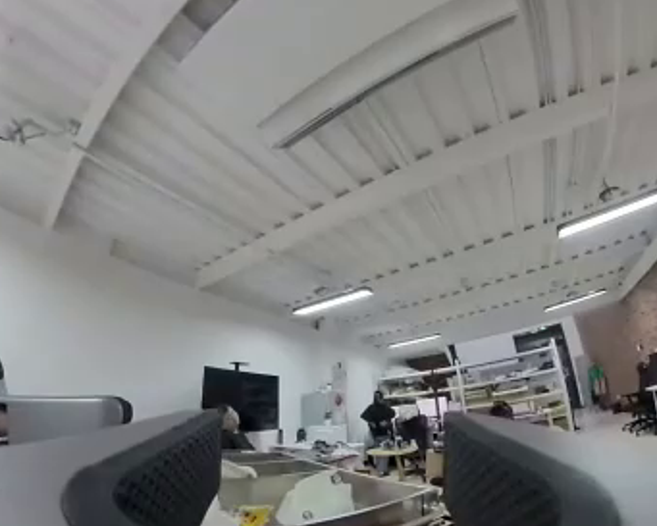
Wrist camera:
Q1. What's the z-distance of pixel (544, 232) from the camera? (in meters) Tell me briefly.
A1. Pixel (544, 232) has a depth from the camera of 3.07 meters.

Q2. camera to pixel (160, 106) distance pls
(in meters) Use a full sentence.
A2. As far as I can tell, pixel (160, 106) is 1.61 meters from the camera.

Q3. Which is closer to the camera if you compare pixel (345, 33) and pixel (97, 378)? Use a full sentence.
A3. Of pixel (345, 33) and pixel (97, 378), the shallower in depth is pixel (345, 33).

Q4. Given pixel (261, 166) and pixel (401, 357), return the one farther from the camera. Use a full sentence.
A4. Between pixel (261, 166) and pixel (401, 357), the greater distance from the camera belongs to pixel (401, 357).

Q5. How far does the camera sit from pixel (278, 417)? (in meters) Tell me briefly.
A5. The camera sees pixel (278, 417) at a depth of 3.84 meters.

